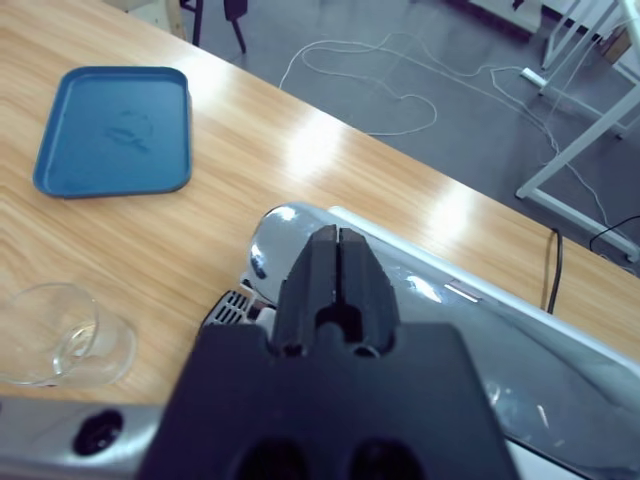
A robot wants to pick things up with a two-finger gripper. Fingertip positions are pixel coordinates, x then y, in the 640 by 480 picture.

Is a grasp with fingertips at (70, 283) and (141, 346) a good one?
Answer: Yes

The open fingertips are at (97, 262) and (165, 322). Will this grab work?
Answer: No

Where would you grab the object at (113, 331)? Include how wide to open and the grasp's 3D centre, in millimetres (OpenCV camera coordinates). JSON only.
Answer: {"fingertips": [[71, 336], [128, 370]], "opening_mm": 53, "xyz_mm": [-176, 76, 226]}

